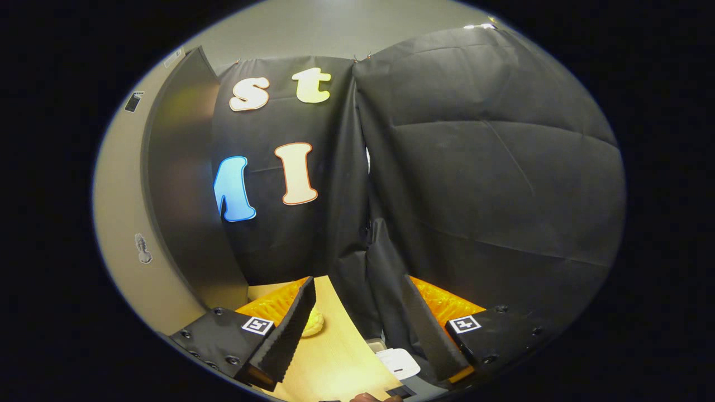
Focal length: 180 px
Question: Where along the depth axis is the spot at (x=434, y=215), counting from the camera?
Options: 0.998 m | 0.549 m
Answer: 0.549 m

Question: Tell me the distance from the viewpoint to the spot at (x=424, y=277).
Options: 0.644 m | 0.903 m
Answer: 0.644 m

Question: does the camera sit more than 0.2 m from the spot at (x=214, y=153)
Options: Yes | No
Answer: Yes

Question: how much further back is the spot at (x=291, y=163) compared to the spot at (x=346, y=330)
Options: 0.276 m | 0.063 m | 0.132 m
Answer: 0.276 m

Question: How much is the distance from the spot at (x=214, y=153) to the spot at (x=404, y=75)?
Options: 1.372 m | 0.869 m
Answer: 0.869 m

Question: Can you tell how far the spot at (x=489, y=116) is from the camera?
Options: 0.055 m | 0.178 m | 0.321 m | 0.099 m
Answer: 0.321 m

